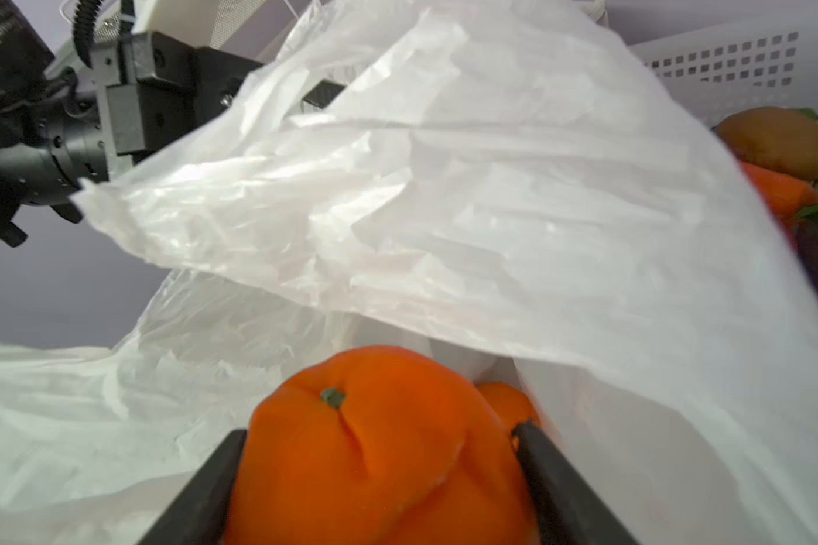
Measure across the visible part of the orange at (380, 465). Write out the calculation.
Physical size: about 5.8 cm
Edge pixels: (240, 465), (520, 465)
Size in the image = 520 - 240 = 280 px
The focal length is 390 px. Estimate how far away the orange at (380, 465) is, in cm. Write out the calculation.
Depth = focal length * physical size / size in the image = 390 * 5.8 / 280 = 8.1 cm
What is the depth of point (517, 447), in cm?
8.8
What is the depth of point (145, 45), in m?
0.164
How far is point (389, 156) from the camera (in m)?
0.088
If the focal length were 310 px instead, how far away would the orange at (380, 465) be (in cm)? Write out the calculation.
Depth = focal length * physical size / size in the image = 310 * 5.8 / 280 = 6.4 cm
